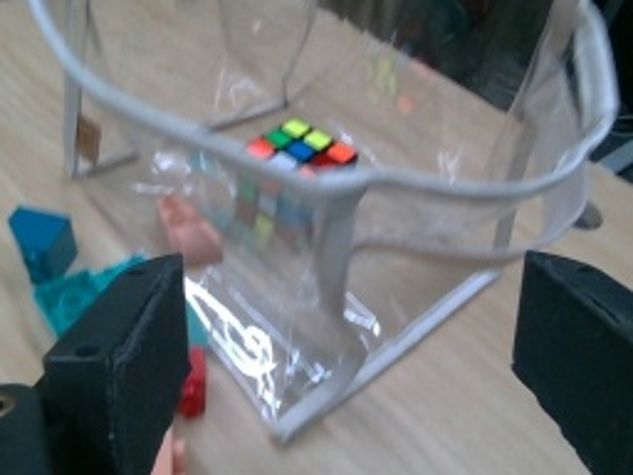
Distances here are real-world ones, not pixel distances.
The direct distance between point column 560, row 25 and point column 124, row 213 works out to 10.9 inches.
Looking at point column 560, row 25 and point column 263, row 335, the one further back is point column 263, row 335.
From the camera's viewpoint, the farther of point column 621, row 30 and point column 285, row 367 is point column 621, row 30.
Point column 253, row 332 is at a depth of 12.2 inches.
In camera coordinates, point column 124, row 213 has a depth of 14.2 inches.
